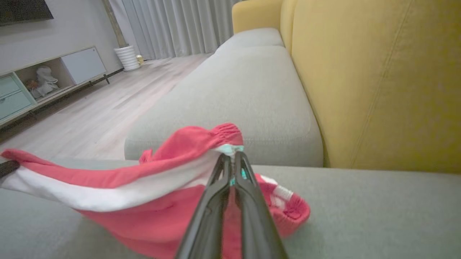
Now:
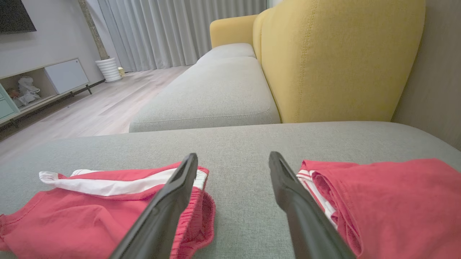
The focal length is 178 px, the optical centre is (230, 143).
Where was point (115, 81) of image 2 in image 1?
[134, 70]
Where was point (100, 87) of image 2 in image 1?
[118, 77]
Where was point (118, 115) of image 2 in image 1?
[131, 110]
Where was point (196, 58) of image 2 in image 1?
[216, 45]
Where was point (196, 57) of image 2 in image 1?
[217, 44]
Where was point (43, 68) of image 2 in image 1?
[60, 58]
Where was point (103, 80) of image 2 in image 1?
[122, 68]
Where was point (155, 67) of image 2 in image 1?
[173, 55]
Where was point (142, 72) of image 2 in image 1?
[161, 60]
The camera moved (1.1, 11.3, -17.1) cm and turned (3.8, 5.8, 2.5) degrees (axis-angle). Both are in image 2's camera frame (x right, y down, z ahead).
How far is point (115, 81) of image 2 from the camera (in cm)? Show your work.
Same point in image 1: (134, 70)
Lens distortion: small
Without the rotation = (134, 70) rotated by (-3.8, -5.8, -2.5) degrees = (109, 84)
Parallax in x = 109 - 115 = -6 px, too small to triangulate
Depth by eye: about 305.6 cm
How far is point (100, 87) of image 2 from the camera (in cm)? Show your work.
Same point in image 1: (118, 77)
Lens distortion: small
Without the rotation = (118, 77) rotated by (-3.8, -5.8, -2.5) degrees = (91, 91)
Parallax in x = 91 - 100 = -9 px, too small to triangulate
Depth by eye: about 278.5 cm
